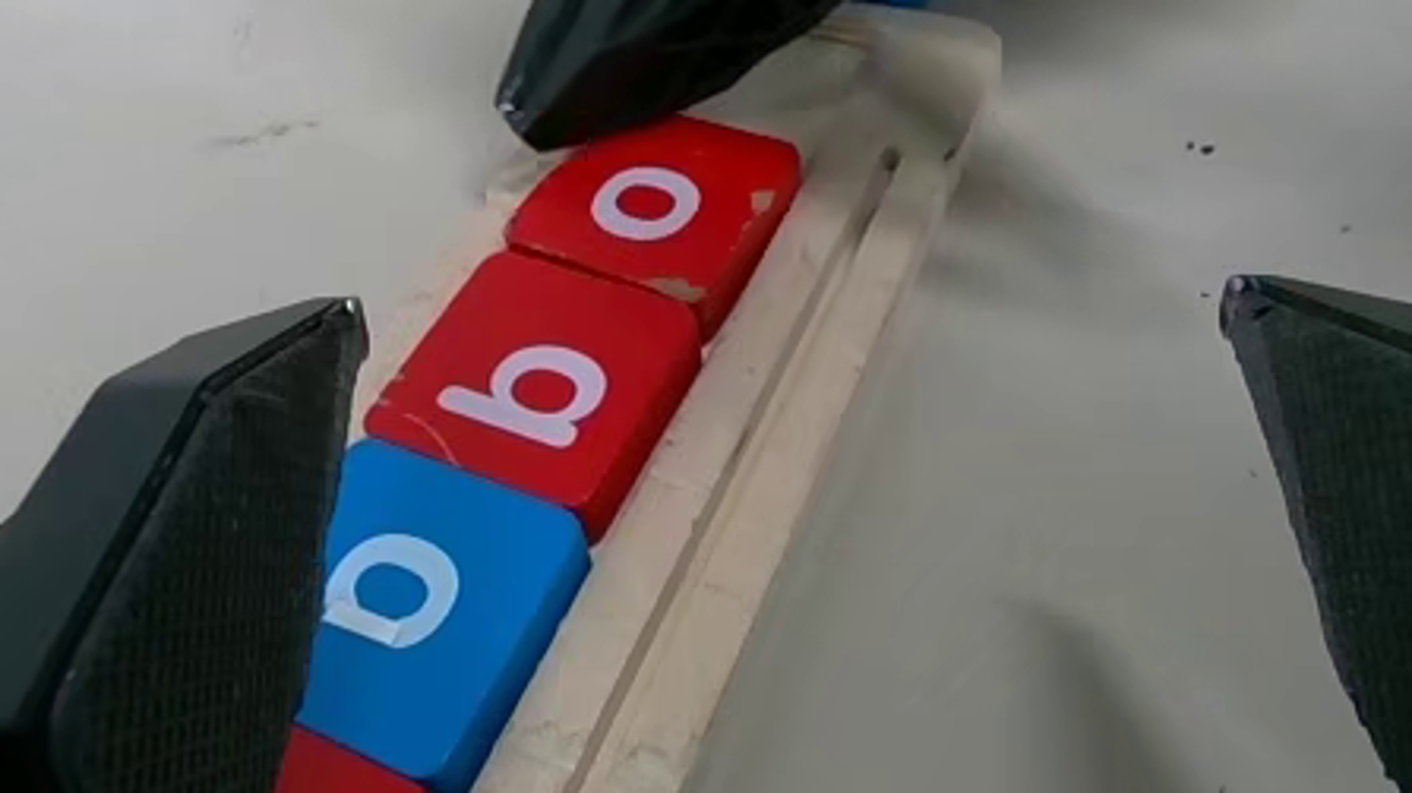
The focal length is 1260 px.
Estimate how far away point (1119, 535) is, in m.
0.14
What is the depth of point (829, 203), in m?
0.17
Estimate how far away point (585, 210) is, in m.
0.17
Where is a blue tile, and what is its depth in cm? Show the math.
Pixel: (453, 576)
Edges: (345, 744), (484, 481)
Apparent size = sqrt((484 - 345)**2 + (744 - 481)**2) = 297 px
True size ~ 3.0 cm
Depth = focal length * true size / apparent size = 1260 * 3.0 / 297 = 12.7 cm
